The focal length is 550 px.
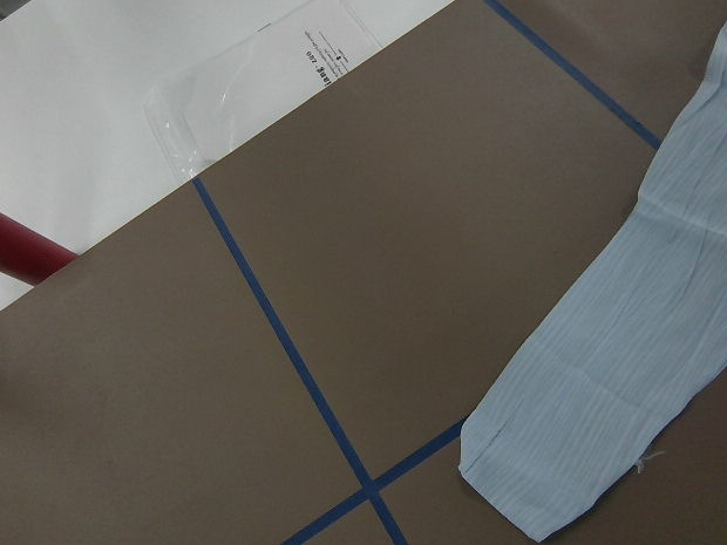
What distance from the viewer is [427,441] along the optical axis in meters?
0.47

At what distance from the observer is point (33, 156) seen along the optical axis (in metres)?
0.86

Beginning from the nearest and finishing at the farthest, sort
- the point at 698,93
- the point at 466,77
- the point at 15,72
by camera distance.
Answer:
1. the point at 698,93
2. the point at 466,77
3. the point at 15,72

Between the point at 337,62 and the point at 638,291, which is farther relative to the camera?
the point at 337,62

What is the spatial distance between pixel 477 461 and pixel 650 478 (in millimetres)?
132

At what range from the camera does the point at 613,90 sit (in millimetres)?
549

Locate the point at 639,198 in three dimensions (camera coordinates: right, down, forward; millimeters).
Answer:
(255, -68, 501)

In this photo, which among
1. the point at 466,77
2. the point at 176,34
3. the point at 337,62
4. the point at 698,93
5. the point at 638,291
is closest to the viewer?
the point at 638,291

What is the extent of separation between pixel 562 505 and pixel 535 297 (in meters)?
0.17

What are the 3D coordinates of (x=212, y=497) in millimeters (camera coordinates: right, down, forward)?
(-137, 205, 496)

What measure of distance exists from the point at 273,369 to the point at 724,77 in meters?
0.52

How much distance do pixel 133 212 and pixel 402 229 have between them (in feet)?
1.41

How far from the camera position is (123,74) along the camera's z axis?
883mm

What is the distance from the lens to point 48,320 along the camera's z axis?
2.003 ft

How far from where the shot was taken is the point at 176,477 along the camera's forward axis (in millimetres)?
510

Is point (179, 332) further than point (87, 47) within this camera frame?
No

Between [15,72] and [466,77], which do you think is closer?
[466,77]

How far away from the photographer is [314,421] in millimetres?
499

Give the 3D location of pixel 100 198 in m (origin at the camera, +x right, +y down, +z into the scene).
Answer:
(-0.384, -0.108, 0.797)

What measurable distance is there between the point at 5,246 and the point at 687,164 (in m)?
0.72

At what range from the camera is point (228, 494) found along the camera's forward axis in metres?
0.49

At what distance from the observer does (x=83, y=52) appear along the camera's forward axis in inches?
36.52

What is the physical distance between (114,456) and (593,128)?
572 mm
